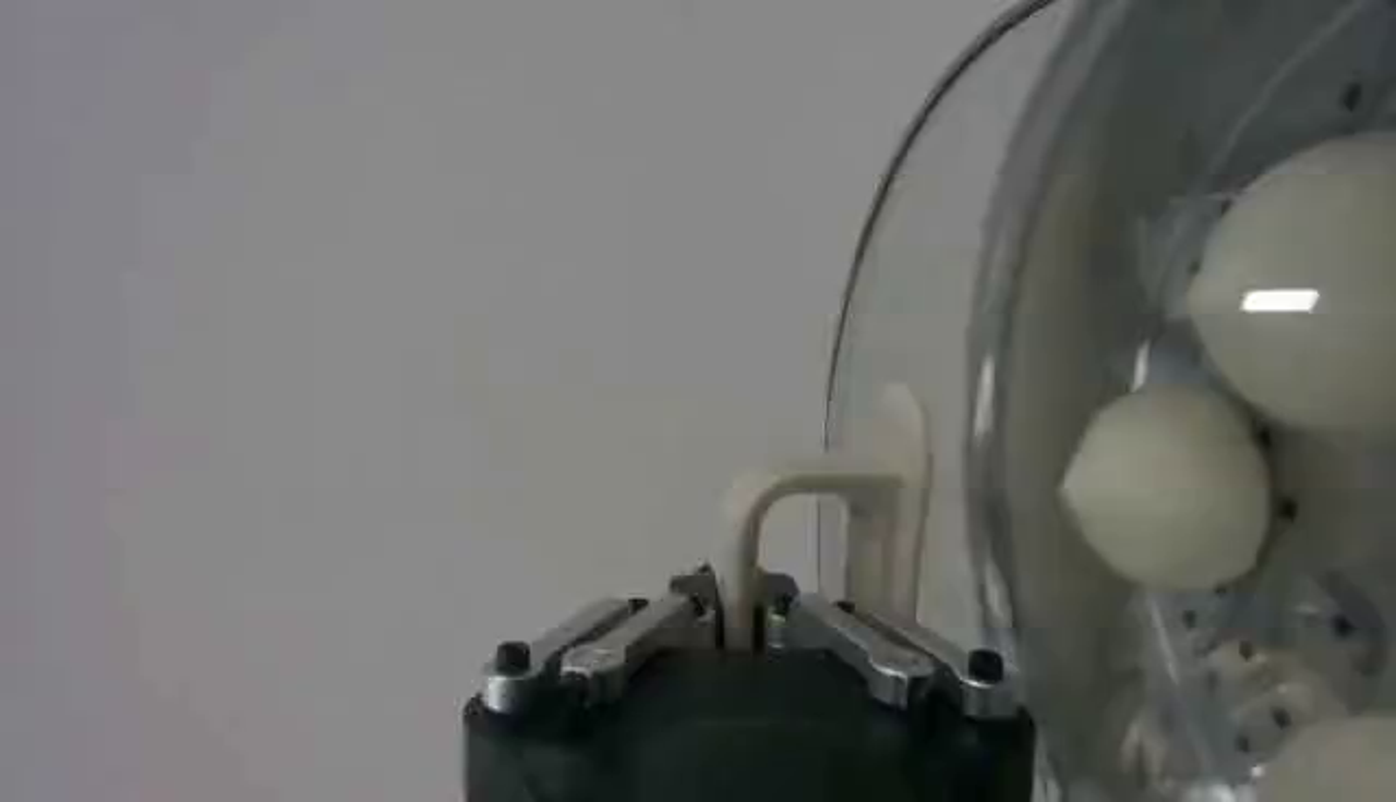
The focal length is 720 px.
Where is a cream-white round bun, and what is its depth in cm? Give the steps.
Location: (1165, 484)
Edges: (1127, 397), (1209, 587)
Apparent size = √((1209 − 1127)² + (587 − 397)²) = 207 px
Physical size ≈ 6.8 cm
Depth = focal length × physical size ÷ apparent size = 720 × 6.8 ÷ 207 = 23.7 cm
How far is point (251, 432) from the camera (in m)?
0.506
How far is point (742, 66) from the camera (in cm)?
45.8
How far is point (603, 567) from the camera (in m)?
0.516
